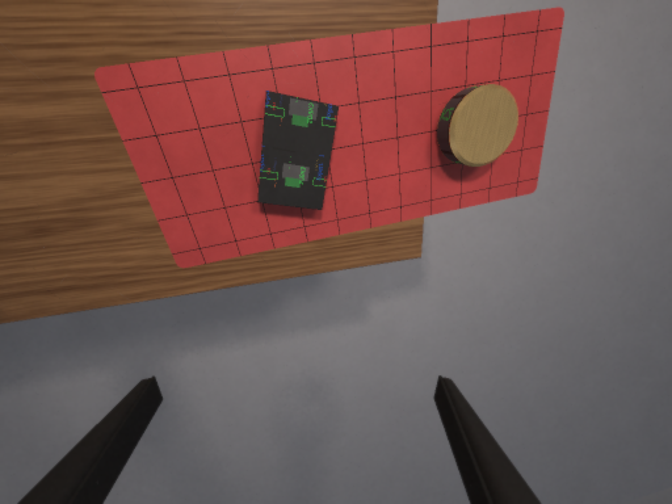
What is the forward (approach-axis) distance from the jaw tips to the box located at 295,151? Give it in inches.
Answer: 10.2 inches
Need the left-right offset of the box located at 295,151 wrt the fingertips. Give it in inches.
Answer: left: 1.1 inches
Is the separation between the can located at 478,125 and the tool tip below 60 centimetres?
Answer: yep
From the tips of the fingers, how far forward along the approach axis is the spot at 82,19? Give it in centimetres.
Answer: 25.2 centimetres
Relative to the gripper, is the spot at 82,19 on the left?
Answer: yep
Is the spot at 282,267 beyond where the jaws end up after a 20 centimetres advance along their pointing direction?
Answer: yep
